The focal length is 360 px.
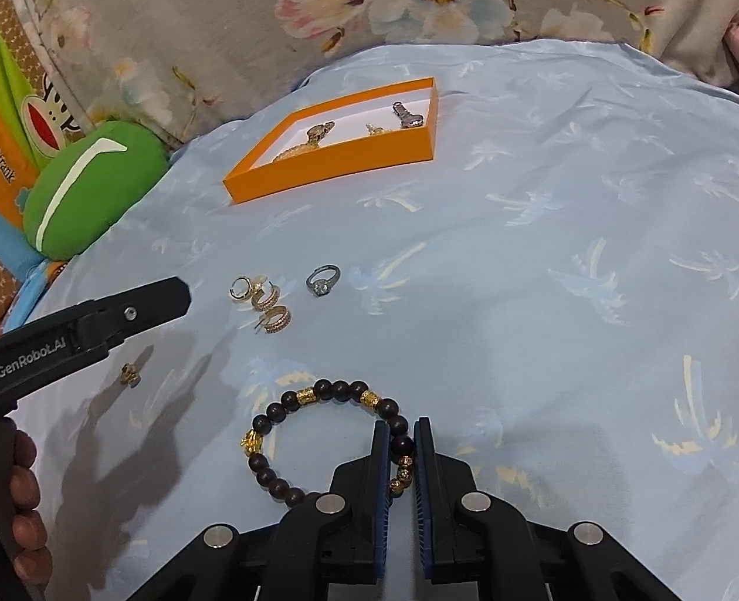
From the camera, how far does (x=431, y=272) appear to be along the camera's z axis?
0.606ft

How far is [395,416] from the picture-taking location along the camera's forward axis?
0.127m

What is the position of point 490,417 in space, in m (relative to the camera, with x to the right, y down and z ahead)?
(0.043, 0.041, 0.120)

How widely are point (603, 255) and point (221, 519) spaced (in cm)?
21.5

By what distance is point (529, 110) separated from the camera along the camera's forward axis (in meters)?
0.325

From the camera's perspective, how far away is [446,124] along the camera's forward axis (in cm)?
34.1

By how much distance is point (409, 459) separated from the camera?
0.117 metres

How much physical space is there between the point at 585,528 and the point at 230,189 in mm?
377

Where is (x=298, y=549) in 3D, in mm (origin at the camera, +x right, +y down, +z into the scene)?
(-16, 49, 60)

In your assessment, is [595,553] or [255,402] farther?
[255,402]

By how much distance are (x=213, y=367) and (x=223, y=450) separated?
54 mm

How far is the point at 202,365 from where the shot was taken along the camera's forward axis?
0.189 metres

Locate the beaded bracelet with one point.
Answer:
(318, 436)

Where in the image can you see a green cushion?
(89,190)

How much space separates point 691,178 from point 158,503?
1.318ft

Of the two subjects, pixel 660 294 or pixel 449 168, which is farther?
pixel 449 168

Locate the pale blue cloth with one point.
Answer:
[606,331]

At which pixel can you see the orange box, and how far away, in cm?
[335,155], 29.9 cm

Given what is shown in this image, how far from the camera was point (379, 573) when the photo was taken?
6.0cm

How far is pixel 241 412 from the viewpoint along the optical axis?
0.157m

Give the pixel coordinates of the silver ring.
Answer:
[322, 281]

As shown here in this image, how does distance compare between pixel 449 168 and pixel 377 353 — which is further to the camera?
pixel 449 168
